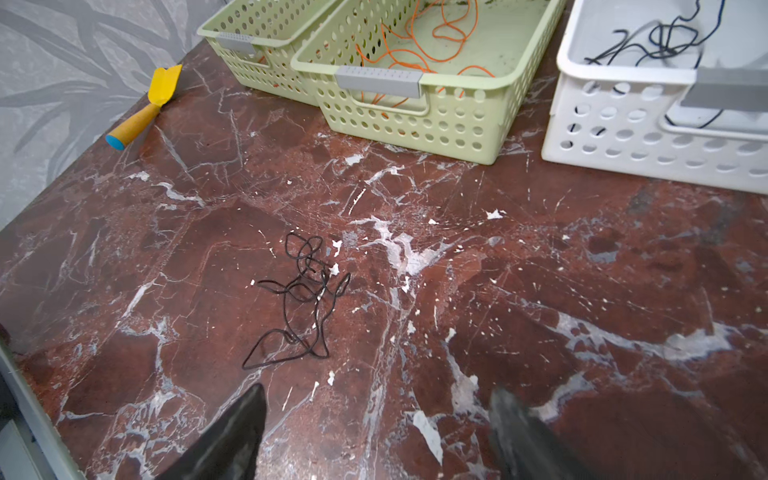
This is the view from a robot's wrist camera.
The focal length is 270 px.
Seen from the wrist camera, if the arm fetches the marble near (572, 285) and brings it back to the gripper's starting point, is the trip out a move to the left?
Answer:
no
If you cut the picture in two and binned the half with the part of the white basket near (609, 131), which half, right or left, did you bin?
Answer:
right
